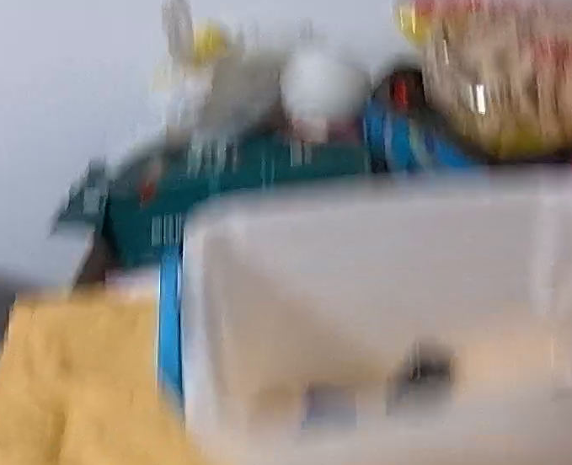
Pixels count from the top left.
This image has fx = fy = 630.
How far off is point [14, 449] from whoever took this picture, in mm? 369mm
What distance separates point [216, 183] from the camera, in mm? 585mm
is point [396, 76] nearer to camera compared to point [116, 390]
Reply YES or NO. NO
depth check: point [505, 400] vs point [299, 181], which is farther point [299, 181]
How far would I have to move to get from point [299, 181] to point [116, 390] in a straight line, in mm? 261mm
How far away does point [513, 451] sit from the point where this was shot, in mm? 253mm
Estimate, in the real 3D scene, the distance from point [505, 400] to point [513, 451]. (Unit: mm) 52mm
